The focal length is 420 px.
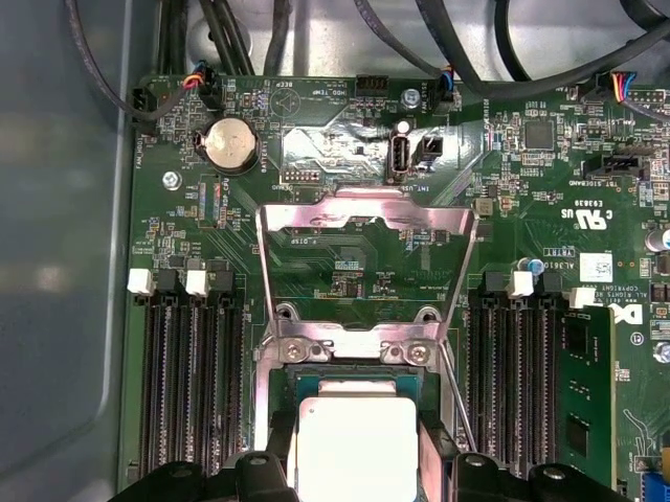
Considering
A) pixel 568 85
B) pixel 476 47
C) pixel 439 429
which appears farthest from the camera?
pixel 476 47

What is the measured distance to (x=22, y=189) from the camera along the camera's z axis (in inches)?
4.41

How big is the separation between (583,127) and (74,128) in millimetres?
188

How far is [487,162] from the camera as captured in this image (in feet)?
0.54

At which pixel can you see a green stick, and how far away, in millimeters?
(585, 398), 139 millimeters

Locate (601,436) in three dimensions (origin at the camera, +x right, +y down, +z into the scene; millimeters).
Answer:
(86, 58, 131)

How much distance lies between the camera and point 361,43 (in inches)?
7.17

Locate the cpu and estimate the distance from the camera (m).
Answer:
(356, 434), 0.147 m

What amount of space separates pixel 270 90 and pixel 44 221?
9.4 centimetres

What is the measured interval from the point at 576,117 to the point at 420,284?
0.306 ft

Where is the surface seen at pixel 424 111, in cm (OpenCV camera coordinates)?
(3.7, -5.8, 16.6)

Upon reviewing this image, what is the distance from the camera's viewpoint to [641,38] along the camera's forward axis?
0.15m

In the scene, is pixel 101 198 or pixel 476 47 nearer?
pixel 101 198

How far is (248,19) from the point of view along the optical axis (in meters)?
0.19

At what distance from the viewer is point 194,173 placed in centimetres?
16.5

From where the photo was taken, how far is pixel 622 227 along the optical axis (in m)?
0.16

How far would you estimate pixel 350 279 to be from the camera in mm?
162

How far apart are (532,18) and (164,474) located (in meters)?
0.22
